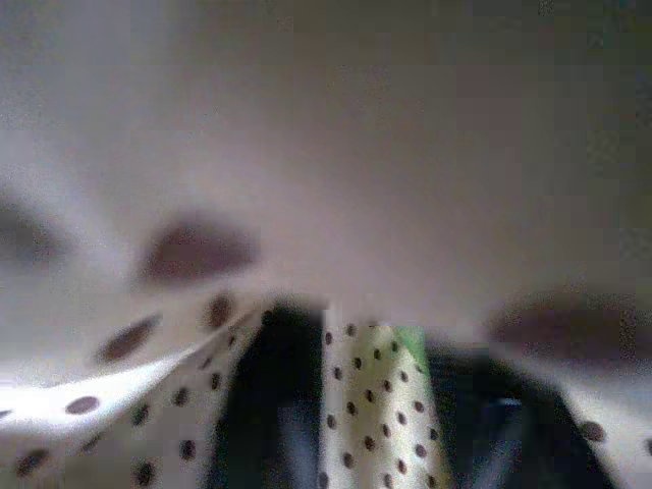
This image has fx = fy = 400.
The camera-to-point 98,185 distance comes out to 9 cm.
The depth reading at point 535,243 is 9 cm.
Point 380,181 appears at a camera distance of 9 cm.
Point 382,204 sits 9 cm from the camera.
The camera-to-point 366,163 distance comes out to 9 cm.
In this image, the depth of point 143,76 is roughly 9 cm.
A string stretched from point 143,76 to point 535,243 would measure 10 cm.
